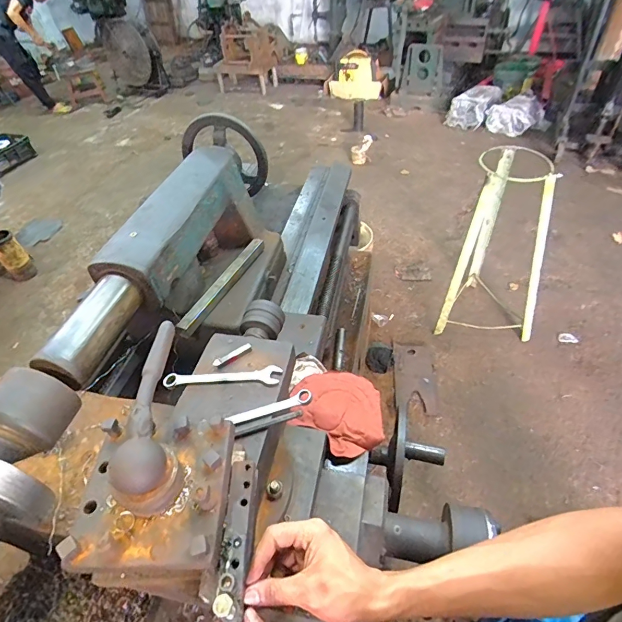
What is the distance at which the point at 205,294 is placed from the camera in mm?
804

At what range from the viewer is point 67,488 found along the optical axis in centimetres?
56.8

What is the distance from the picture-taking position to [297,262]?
3.449 feet

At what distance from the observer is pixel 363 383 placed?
722 millimetres

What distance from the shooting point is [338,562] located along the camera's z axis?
368 millimetres

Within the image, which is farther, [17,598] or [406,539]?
[17,598]

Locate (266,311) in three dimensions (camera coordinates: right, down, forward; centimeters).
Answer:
(-7.3, 0.1, 65.9)

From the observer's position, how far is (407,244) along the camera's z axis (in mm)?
2363

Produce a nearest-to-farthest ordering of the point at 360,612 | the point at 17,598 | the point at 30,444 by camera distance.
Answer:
the point at 360,612, the point at 30,444, the point at 17,598

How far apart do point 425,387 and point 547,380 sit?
0.542 meters

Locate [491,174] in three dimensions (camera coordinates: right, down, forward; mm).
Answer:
(649, -490, 1439)

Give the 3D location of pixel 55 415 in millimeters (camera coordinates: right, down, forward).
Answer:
(-311, 126, 487)

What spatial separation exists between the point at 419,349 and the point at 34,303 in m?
2.021

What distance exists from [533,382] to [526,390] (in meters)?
0.060

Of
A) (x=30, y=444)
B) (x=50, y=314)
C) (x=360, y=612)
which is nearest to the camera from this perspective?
(x=360, y=612)

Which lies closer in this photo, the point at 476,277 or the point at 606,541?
the point at 606,541

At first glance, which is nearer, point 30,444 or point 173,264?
point 30,444

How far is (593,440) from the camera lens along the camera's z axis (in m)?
1.534

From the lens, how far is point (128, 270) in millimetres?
624

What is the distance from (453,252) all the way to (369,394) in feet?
6.470

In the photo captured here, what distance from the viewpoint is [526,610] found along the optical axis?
0.357 m

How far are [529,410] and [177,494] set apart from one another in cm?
161.9

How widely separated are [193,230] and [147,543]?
1.743ft
